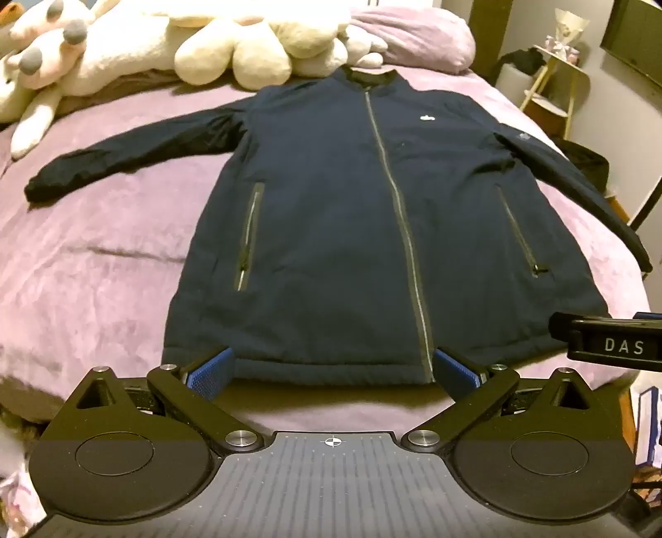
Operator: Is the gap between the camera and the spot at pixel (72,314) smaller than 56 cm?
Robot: yep
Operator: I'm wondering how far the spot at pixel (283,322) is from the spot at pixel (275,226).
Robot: around 11.8 cm
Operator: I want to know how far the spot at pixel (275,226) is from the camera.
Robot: around 33.8 cm
